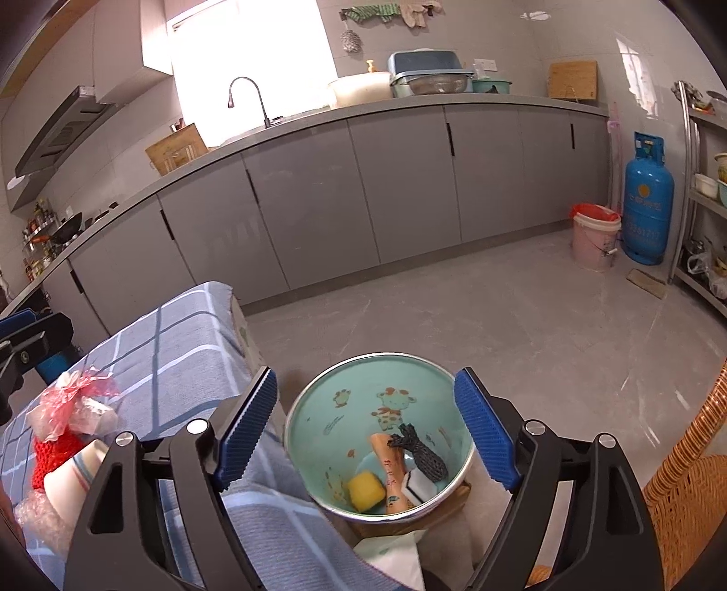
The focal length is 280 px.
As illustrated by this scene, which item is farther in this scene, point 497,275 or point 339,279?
point 339,279

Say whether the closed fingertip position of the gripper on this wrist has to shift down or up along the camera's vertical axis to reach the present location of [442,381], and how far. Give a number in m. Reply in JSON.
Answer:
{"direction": "down", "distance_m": 0.064}

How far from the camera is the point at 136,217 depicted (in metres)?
0.911

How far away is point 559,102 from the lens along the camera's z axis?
902 mm

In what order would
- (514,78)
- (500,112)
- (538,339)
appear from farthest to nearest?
(514,78) → (500,112) → (538,339)

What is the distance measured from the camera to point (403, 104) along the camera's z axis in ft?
2.910

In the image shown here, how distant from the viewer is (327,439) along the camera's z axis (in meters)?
0.371

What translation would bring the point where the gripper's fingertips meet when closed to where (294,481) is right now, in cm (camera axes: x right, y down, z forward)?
(-6.3, 12.5, 7.5)

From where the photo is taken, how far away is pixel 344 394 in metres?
0.381

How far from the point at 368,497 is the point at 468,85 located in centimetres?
146.0

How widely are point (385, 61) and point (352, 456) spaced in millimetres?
1799

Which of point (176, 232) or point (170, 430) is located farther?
point (176, 232)

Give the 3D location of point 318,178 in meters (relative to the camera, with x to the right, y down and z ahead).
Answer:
(-0.177, -0.465, 1.013)

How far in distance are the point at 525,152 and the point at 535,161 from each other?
79 mm

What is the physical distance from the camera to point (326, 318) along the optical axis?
1152 millimetres

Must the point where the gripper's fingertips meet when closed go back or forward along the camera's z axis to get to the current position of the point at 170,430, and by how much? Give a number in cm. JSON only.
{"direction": "forward", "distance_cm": 6.3}

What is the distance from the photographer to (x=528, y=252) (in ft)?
4.008

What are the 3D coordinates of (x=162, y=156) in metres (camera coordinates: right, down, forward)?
(-1.146, -0.806, 1.131)

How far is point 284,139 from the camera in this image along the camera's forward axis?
35.62 inches

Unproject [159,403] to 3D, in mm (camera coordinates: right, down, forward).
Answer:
(-218, 112, 225)

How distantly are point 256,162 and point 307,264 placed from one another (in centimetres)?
49.0

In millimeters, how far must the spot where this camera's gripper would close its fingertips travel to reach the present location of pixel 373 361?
242

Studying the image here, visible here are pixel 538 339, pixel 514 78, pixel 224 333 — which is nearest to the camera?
pixel 224 333

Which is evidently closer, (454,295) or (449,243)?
(454,295)

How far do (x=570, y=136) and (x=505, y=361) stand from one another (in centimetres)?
128.8

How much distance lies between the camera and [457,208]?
3.827 feet

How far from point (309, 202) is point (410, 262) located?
534 millimetres
